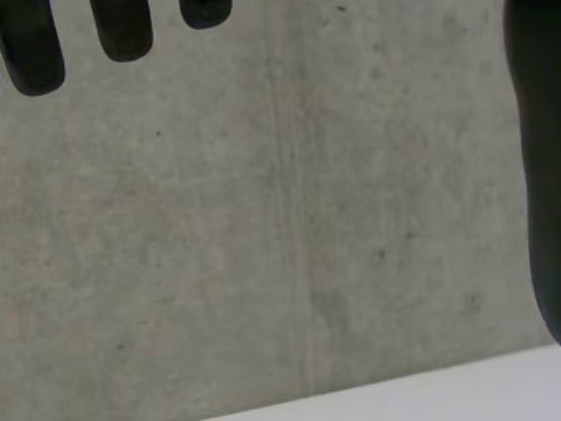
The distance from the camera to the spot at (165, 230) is 675 millimetres.
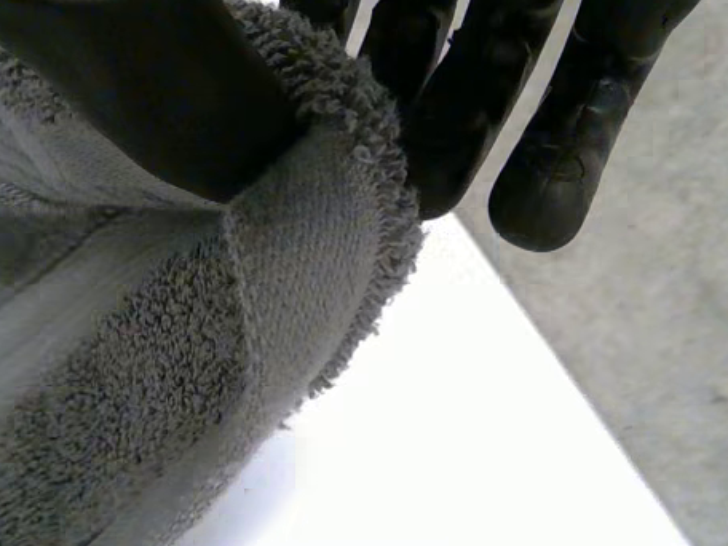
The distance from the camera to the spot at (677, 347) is 608 millimetres.
